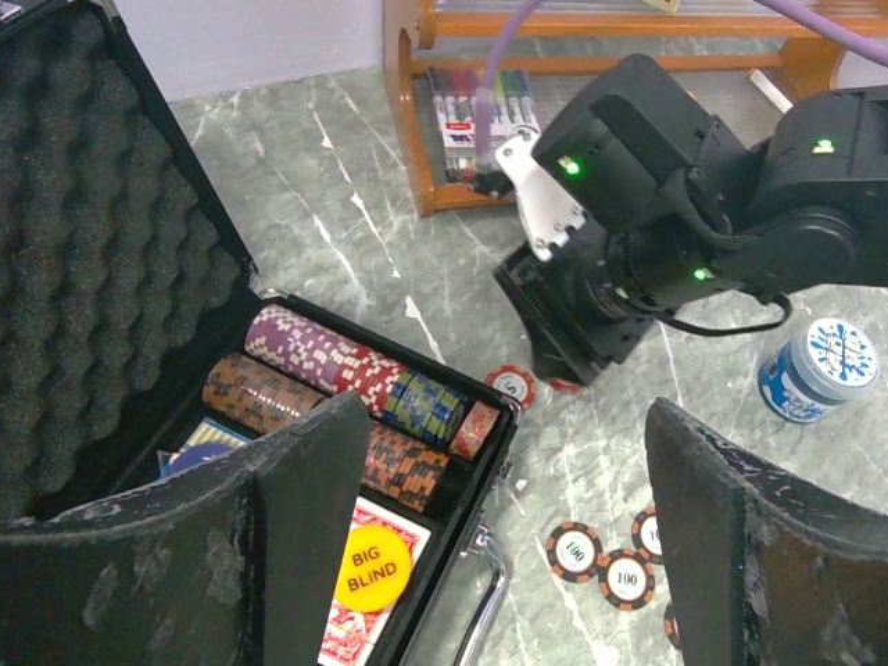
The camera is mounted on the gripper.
How far the fingers are from the yellow disc? 24.9 cm.
Forward gap along the approach axis between gripper tips and the case @ (104,297)? 14.0 cm.
Estimate the straight-line distance from the gripper tips to the red-backed card deck @ (353,632). 26.1 cm.
Should the jaws be shifted right to match up with the case @ (104,297)? Yes or no? No.
